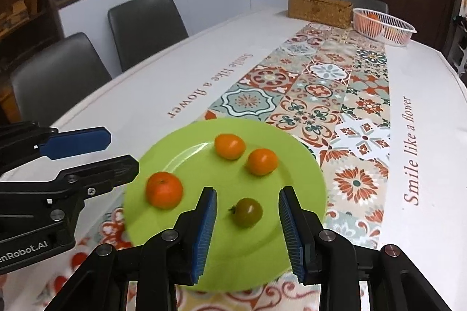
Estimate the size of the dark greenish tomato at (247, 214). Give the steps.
True size ~ 2.6 cm
Edge pixels: (236, 203), (256, 223)
Apparent size = sqrt((256 - 236)**2 + (223 - 203)**2) = 28 px
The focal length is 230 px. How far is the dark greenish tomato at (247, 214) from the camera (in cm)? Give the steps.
Distance from the camera = focal length * true size / apparent size = 230 * 2.6 / 28 = 21.4 cm
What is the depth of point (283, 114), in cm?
35.1
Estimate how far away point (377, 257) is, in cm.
6.6
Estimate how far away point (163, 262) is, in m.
0.062
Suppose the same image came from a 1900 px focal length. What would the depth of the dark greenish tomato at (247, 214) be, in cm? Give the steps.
Distance from the camera = focal length * true size / apparent size = 1900 * 2.6 / 28 = 176.4 cm
